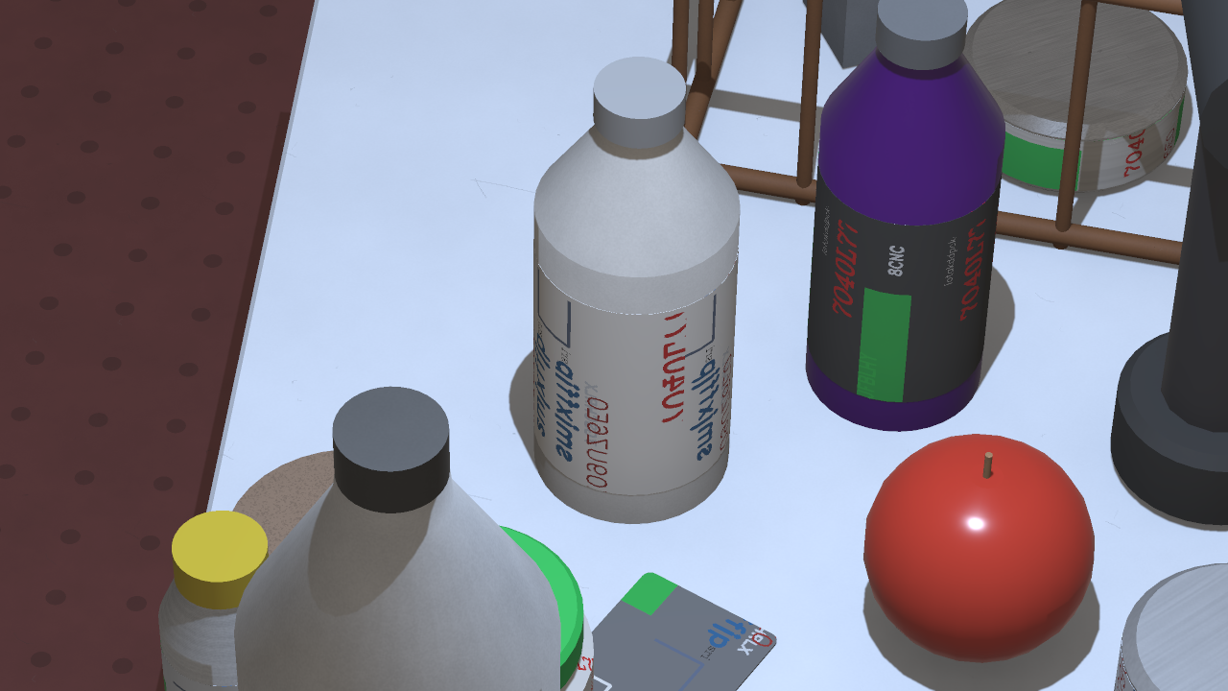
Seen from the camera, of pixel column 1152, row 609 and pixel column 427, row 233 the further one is pixel column 427, row 233.
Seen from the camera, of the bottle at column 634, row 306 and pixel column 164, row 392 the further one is pixel column 164, row 392.
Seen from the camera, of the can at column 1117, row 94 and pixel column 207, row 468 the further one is pixel column 207, row 468.
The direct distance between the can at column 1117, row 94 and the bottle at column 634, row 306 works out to 27 centimeters.
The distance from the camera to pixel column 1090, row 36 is 155 centimeters.
